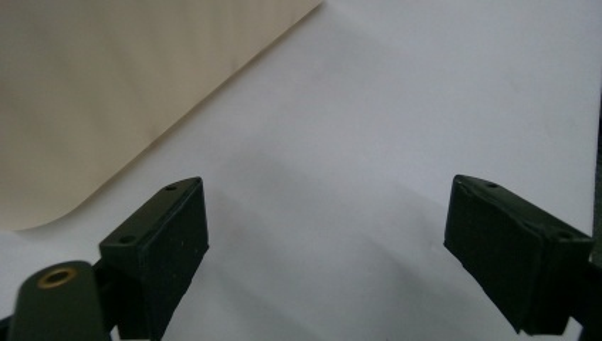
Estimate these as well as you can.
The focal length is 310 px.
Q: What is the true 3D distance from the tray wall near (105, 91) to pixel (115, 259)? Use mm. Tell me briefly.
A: Roughly 60 mm in a straight line.
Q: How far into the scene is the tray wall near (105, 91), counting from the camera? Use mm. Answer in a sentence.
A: The depth is 96 mm.
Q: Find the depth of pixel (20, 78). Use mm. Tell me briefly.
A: 74 mm, roughly.
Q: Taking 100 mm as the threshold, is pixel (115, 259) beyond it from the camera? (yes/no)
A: No.
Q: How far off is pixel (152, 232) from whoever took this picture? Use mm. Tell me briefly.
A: About 67 mm.
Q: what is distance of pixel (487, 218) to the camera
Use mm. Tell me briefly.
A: 76 mm.
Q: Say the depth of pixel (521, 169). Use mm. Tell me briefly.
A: Around 151 mm.
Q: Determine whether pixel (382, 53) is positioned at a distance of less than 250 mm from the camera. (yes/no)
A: Yes.
